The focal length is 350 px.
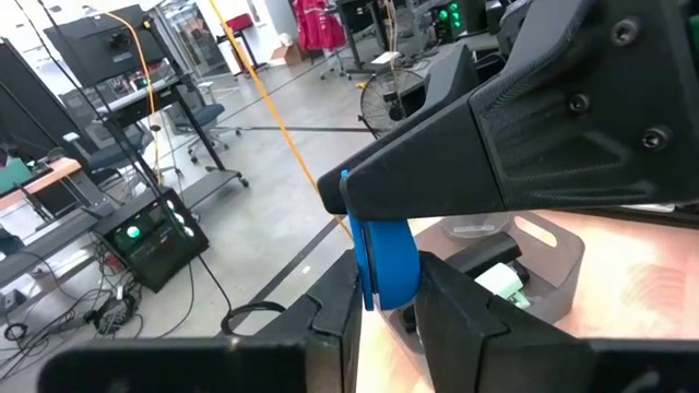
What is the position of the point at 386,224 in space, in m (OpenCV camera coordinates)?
(0.009, 0.006, 0.091)

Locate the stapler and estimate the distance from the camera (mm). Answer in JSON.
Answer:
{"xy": [381, 262], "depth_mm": 92}

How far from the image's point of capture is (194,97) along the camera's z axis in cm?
297.8

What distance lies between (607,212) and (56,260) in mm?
3071

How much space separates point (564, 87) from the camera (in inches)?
3.40

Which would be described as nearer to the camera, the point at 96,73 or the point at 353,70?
the point at 96,73

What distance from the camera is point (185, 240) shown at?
7.356ft

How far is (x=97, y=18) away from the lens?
2.100 m

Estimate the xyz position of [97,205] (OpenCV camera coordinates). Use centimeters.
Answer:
(-153.3, 3.3, 211.1)

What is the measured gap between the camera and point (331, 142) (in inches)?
130.09

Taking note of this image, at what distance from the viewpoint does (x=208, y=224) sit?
2.660 m

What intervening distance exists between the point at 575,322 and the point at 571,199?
0.338 meters

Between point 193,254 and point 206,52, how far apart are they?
422.5 centimetres

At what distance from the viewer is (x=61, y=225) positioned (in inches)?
79.51

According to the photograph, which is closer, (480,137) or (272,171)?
(480,137)

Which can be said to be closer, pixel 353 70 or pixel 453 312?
pixel 453 312

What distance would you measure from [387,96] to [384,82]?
0.511 feet

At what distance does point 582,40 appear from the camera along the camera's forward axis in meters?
0.081
